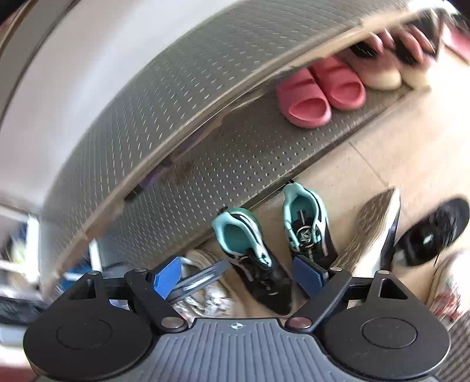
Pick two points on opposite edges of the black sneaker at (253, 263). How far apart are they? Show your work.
Physical size ≈ 7.7 cm
Edge pixels: (237, 273), (272, 253)
Size in pixels = sqrt((272 - 237)^2 + (273 - 253)^2) = 40 px
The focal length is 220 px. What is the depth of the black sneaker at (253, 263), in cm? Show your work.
Depth = focal length * physical size / size in pixels = 220 * 7.7 / 40 = 42.4 cm
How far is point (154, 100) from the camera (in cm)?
29.4
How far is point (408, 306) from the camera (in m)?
0.050
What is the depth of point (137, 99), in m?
0.325
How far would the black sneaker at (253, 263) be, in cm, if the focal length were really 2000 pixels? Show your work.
Depth = focal length * physical size / size in pixels = 2000 * 7.7 / 40 = 385.0 cm
